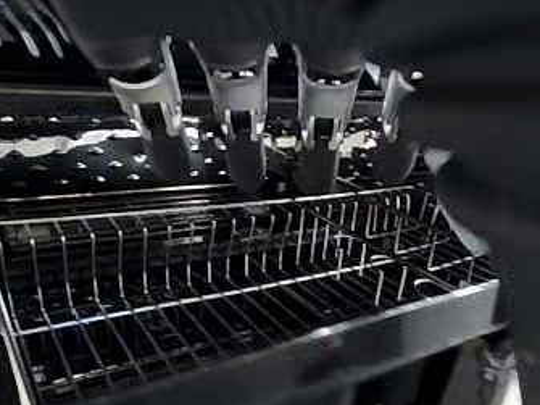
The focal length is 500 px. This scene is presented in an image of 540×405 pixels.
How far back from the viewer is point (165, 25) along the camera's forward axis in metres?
0.08

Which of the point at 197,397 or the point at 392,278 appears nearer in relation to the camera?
the point at 197,397

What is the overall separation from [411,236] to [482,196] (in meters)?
0.59

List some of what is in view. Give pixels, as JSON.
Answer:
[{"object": "wire rack", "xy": [229, 289]}]

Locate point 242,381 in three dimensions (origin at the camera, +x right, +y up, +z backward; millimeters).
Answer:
(-8, -52, -140)

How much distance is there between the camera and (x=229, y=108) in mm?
154

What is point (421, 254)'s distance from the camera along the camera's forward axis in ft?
1.92

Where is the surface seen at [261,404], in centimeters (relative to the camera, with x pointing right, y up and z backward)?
(-0.3, -5.9, -14.0)

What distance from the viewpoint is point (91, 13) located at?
80 mm

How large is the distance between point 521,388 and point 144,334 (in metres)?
0.40

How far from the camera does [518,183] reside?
0.06 meters

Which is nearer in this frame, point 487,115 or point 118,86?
point 487,115

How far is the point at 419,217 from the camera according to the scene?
2.124 feet

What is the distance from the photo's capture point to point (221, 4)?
7.9 centimetres

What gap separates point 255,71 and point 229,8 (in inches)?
2.36

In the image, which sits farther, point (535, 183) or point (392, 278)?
point (392, 278)

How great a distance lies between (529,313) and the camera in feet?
0.21
